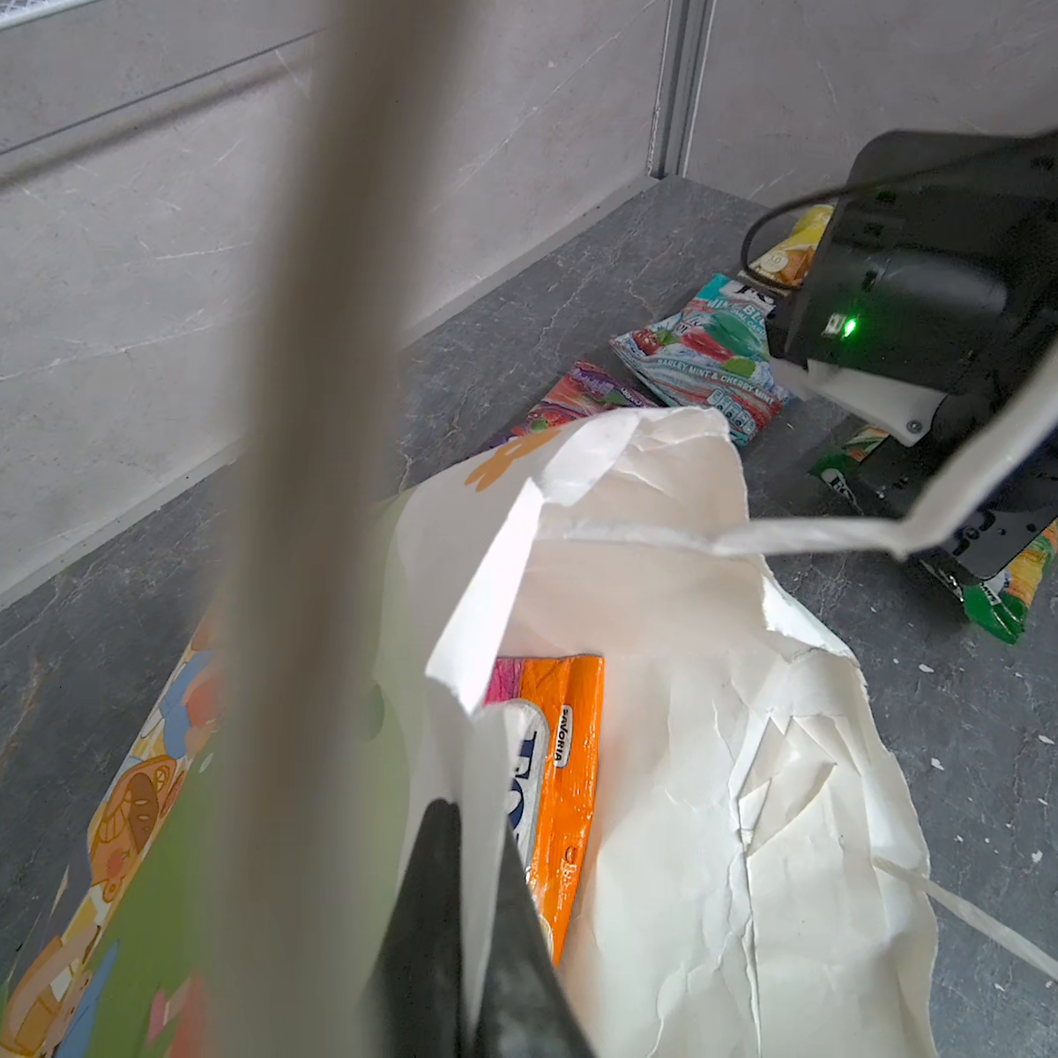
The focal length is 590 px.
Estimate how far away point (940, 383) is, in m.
0.20
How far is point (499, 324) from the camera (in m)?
0.55
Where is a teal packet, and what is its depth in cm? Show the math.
Pixel: (701, 367)
Edges: (676, 313), (774, 415)
Apparent span = √((774 − 676)² + (415 − 313)²) = 141 px
Physical span ≈ 11.6 cm
Depth = focal length × physical span / apparent span = 590 × 11.6 / 141 = 48.5 cm
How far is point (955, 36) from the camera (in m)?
0.50
